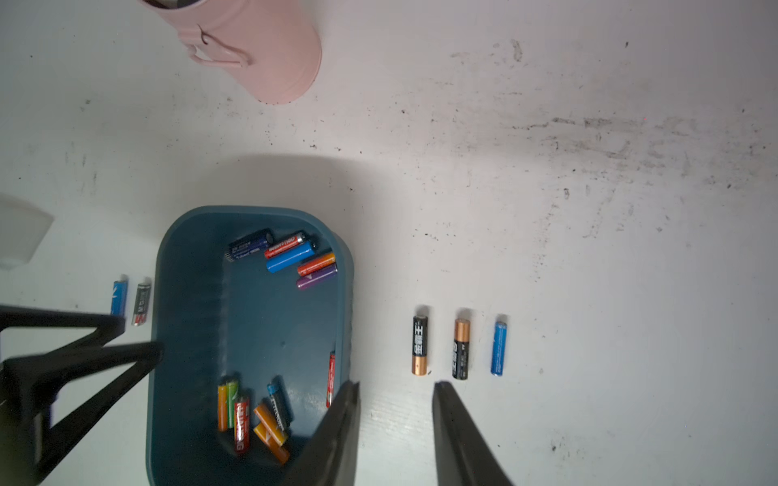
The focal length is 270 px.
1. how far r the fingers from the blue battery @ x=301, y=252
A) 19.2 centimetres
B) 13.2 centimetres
A)
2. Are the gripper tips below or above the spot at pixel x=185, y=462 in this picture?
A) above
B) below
A)
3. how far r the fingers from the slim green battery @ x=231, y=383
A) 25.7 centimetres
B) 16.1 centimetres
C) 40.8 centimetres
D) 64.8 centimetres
A)
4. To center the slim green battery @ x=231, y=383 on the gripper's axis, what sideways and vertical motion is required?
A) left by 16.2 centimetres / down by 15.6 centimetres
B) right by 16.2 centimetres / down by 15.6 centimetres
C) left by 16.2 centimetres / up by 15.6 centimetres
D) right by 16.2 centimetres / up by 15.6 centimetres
A)
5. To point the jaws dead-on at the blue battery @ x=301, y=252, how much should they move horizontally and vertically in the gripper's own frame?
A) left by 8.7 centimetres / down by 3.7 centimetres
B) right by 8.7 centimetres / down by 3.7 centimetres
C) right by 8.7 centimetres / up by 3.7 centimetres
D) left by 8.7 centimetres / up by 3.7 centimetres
A)
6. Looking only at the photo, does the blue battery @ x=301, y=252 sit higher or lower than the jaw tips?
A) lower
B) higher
B)
